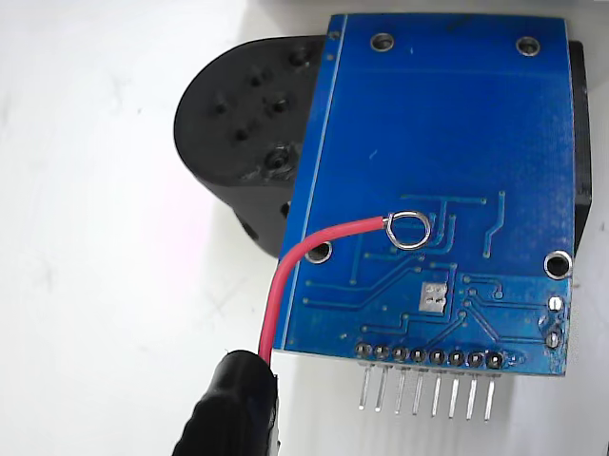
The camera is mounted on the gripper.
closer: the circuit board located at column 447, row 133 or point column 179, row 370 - The circuit board located at column 447, row 133
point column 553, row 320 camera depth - 164 millimeters
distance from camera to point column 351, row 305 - 179 millimeters
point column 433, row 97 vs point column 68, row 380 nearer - Point column 433, row 97
